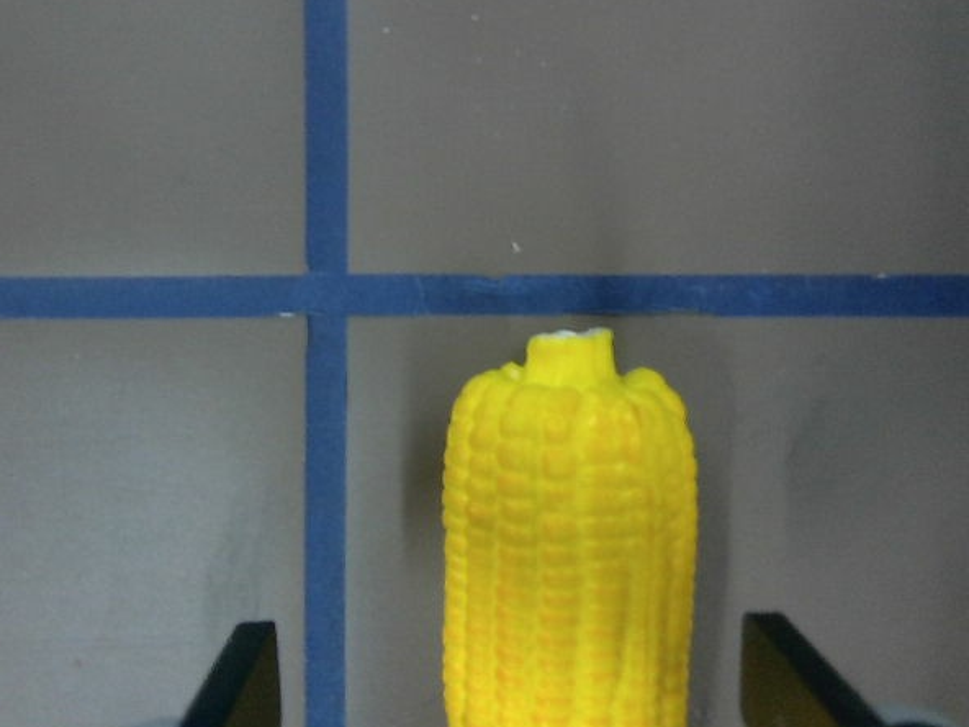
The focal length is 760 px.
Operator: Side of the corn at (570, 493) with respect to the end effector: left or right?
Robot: right
